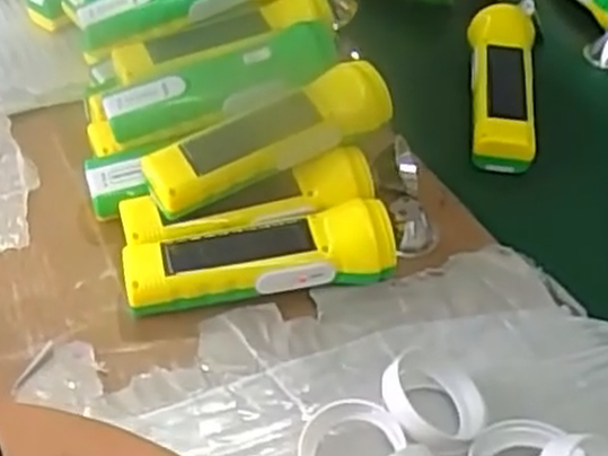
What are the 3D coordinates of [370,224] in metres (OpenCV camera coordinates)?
(0.039, -0.003, 0.521)

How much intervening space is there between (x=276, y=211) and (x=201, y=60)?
0.407 feet

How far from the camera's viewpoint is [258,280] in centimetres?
50.3

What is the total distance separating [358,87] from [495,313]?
16.4 centimetres

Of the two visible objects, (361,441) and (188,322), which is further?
(188,322)

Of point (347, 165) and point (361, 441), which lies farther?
point (347, 165)

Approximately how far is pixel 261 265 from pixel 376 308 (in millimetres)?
78

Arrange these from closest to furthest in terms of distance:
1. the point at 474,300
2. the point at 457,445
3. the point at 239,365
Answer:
the point at 457,445 → the point at 239,365 → the point at 474,300

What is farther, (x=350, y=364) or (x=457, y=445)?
(x=350, y=364)

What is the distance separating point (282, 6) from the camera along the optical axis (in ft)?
2.04

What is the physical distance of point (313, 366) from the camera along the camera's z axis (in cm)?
49.2

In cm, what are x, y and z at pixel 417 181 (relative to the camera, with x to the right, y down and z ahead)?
(7.8, -3.3, 60.4)

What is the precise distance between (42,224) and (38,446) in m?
0.29

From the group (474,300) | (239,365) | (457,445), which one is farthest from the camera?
(474,300)

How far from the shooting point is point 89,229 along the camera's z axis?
0.56 metres

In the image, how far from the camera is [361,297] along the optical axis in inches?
20.93

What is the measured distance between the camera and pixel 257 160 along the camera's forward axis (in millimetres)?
521

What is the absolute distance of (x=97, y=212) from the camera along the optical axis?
0.55 meters

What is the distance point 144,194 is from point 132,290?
7.4 centimetres

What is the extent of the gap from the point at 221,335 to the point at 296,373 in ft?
0.16

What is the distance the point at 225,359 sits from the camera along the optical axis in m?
0.49

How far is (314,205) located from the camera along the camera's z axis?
0.54m

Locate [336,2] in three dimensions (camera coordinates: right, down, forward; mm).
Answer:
(24, -168, 630)
